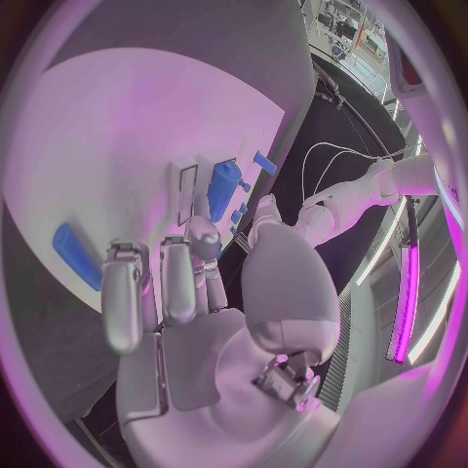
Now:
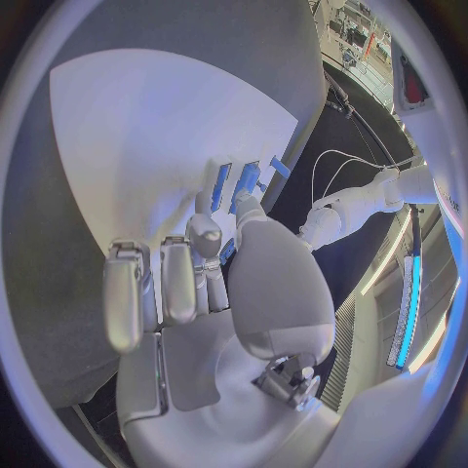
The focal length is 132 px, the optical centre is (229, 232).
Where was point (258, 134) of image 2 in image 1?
[235, 127]
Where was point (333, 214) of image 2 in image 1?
[326, 211]
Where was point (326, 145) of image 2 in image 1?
[316, 138]
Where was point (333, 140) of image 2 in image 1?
[324, 133]
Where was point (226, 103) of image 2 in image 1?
[183, 91]
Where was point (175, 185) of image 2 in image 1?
[127, 203]
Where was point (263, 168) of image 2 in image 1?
[245, 166]
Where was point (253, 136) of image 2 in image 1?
[228, 131]
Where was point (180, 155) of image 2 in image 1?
[126, 166]
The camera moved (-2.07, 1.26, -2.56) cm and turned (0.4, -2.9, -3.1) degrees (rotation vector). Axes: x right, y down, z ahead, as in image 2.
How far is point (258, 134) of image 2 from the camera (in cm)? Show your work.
Same point in image 1: (235, 127)
Lens distortion: too large to triangulate
Estimated depth ≈ 16.0 cm
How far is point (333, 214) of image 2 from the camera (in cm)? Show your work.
Same point in image 1: (326, 211)
Lens distortion: too large to triangulate
Estimated depth ≈ 29.9 cm
